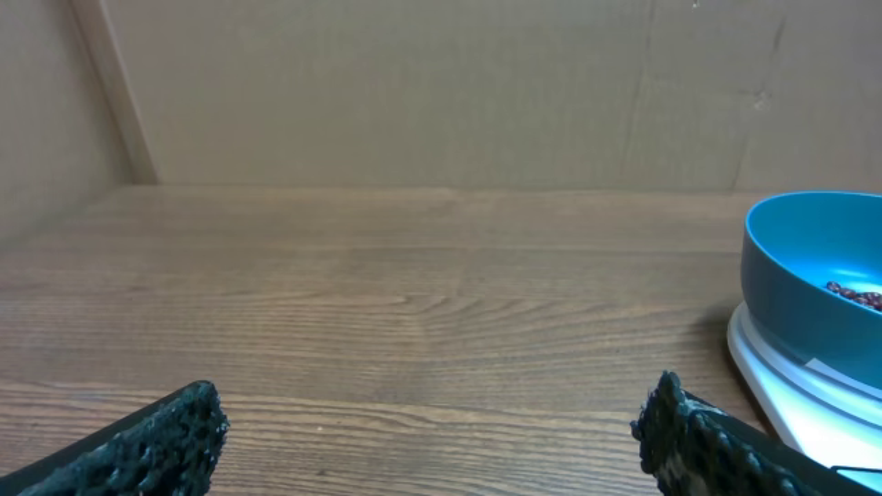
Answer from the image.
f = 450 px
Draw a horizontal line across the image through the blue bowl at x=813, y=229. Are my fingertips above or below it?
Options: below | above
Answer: below
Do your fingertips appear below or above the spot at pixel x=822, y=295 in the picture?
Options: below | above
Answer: below
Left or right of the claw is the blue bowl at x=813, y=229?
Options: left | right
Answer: right
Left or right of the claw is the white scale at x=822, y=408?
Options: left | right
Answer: right
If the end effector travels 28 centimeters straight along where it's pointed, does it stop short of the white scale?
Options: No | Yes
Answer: No
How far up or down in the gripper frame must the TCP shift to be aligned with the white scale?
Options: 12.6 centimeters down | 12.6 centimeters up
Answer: 12.6 centimeters down
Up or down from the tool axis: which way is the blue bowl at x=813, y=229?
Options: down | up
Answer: down
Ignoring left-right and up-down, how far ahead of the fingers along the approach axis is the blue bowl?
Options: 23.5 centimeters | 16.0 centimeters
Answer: 23.5 centimeters
